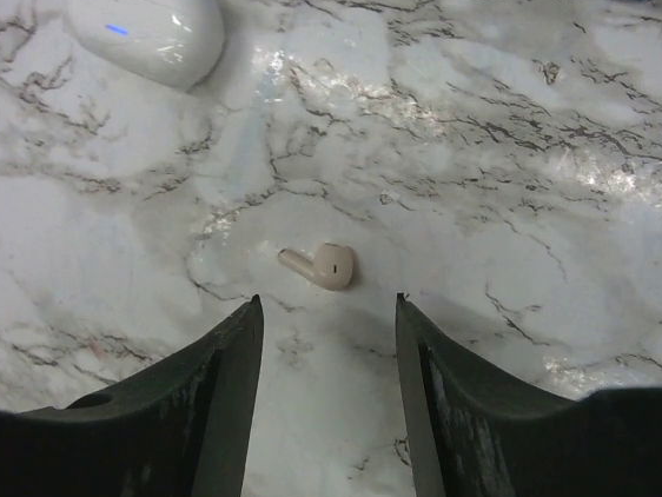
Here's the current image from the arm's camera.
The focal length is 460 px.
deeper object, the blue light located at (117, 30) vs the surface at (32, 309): the surface at (32, 309)
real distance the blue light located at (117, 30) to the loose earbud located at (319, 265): 0.12 metres
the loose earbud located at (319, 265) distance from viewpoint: 0.18 metres
